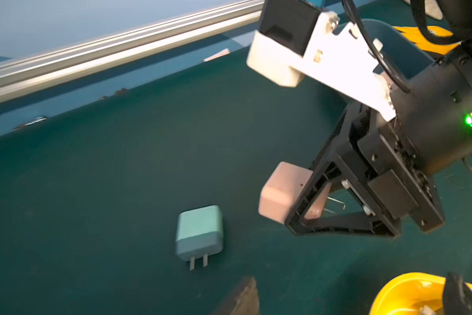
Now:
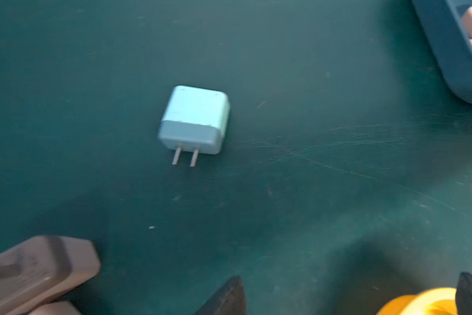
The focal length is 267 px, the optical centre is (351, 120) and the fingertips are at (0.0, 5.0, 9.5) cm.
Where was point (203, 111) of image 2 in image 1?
[204, 223]
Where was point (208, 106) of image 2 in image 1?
[206, 218]
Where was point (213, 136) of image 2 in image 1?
[215, 238]
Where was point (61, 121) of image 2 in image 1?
[102, 271]
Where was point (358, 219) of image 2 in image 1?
[338, 259]
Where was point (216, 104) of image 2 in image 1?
[212, 215]
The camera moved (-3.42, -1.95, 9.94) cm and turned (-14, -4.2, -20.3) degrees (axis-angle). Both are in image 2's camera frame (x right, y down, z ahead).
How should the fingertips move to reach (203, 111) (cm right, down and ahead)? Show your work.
In image 1: (204, 223)
Lens distortion: small, but non-square pixels can throw off triangulation
Estimated depth ≈ 20.7 cm
Right of the camera = (x - centre x) · depth / focal length = (203 - 351) · 20.7 / 267 = -11.5 cm
Down from the camera = (y - centre y) · depth / focal length = (111 - 120) · 20.7 / 267 = -0.7 cm
Offset = (right, down, depth) - fingertips = (-11.5, -0.7, 20.7) - (0.0, 5.0, 9.5) = (-11.5, -5.7, 11.2) cm
Would closing now pinch that exact spot? no
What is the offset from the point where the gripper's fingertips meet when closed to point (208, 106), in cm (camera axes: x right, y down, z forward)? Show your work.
In image 1: (206, 218)
Lens distortion: small, but non-square pixels can throw off triangulation
Estimated depth ≈ 20.9 cm
Right of the camera = (x - centre x) · depth / focal length = (208 - 351) · 20.9 / 267 = -11.2 cm
Down from the camera = (y - centre y) · depth / focal length = (106 - 120) · 20.9 / 267 = -1.1 cm
Offset = (right, down, depth) - fingertips = (-11.2, -1.1, 20.9) - (0.0, 5.0, 9.5) = (-11.2, -6.1, 11.4) cm
Would closing now pinch that exact spot? no
